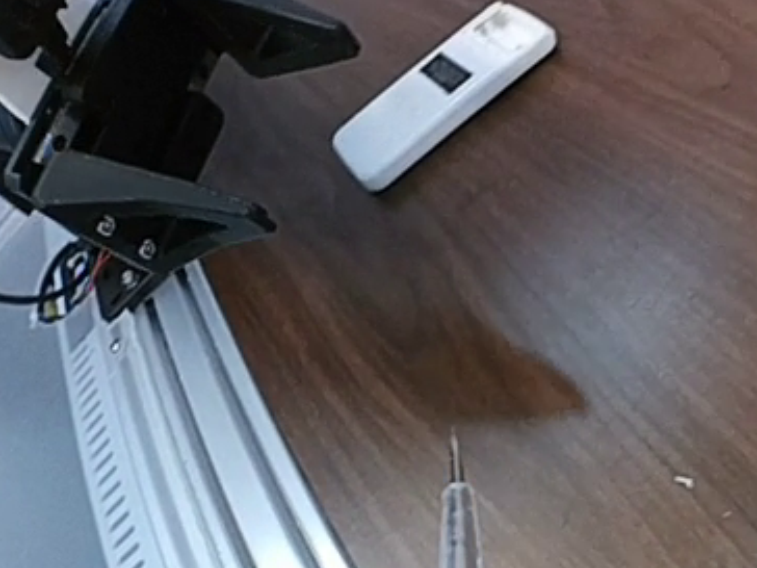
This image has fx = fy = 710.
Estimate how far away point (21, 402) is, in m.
0.440
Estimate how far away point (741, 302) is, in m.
0.252
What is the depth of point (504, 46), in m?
0.368
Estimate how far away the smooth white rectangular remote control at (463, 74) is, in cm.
39.2
